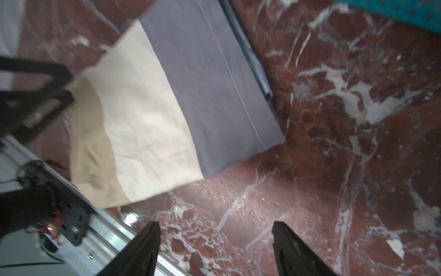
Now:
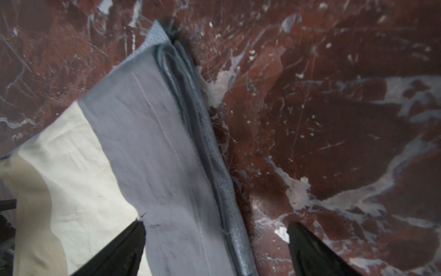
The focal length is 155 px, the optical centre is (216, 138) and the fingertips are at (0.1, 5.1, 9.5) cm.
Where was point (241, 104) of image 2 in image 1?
[400, 130]
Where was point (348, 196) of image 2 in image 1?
out of view
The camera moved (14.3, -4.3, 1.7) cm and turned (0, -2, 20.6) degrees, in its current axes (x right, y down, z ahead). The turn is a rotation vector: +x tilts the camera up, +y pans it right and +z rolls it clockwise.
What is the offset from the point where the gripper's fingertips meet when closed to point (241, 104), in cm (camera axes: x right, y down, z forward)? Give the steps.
Match in image 1: (400, 130)
Lens distortion: small
Without the rotation = (400, 130) rotated by (0, 2, -20.6) degrees = (398, 62)
Shift in x = 398 - 241 = 157 px
Pixels from centre = 398 - 216 = 182 px
Depth = (focal length · move right - pixels from centre · move ahead) / shift = (155 · 14.3 - 182 · 1.7) / 157 = (2216.5 - 309.4) / 157 = 1907.1 / 157 = 12.1 cm
Right of the camera ≈ 2.0 cm
Down from the camera ≈ -2.5 cm
Offset = (right, down, depth) - fingertips = (2.0, -2.5, 12.1) - (0.1, 5.1, 9.5) = (1.9, -7.6, 2.6) cm
Between the fingers? no
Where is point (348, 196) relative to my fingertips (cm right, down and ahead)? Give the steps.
Match in image 1: out of view, so can't triangulate
Estimated depth ≈ 10.4 cm
Right of the camera ≈ 8.9 cm
Down from the camera ≈ 3.6 cm
Offset = (right, down, depth) - fingertips = (8.9, 3.6, 10.4) - (0.1, 5.1, 9.5) = (8.8, -1.5, 0.9) cm
Between the fingers? no
